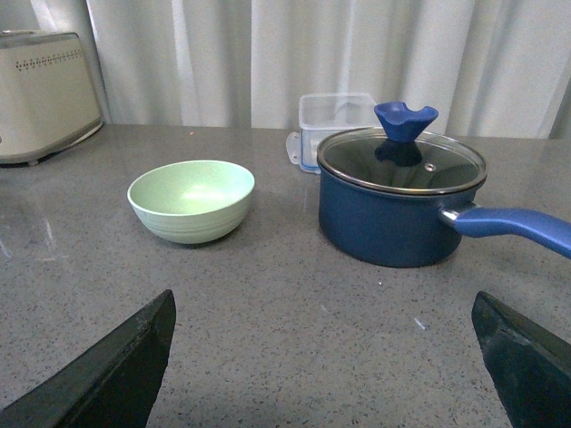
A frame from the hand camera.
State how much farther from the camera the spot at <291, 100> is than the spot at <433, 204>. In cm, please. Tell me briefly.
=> 42.5 cm.
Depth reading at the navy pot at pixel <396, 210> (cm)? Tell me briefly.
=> 32.1 cm or so.
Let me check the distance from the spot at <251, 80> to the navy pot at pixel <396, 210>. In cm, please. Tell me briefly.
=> Close to 50.7 cm.
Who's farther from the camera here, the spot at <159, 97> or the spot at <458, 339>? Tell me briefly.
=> I think the spot at <159, 97>.
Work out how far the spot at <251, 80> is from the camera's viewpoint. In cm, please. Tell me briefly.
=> 72.1 cm, roughly.
